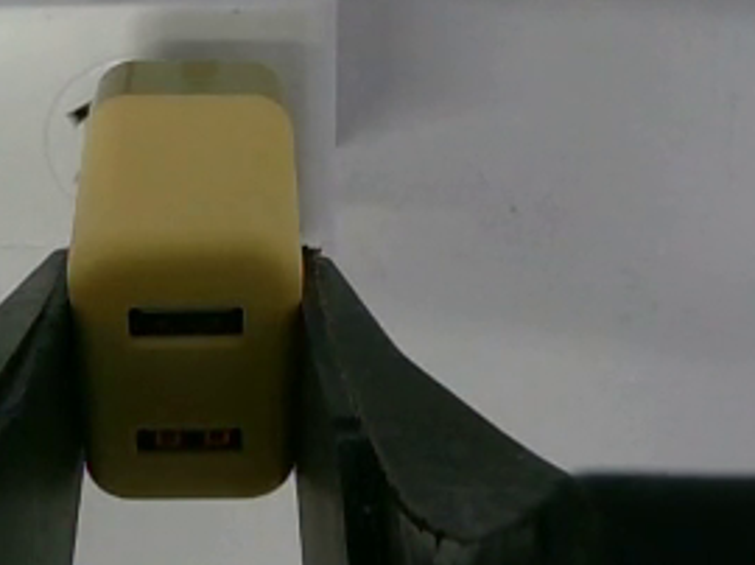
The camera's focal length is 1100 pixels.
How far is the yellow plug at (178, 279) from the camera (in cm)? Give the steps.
Physical span ≈ 2.6 cm
Opposite edges: (68, 279), (300, 279)
Span in the image = 300 − 68 = 232 px
Depth = focal length × physical span / span in the image = 1100 × 2.6 / 232 = 12.3 cm
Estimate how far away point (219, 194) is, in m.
0.128
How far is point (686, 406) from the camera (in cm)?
26.1
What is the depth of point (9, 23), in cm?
15.6
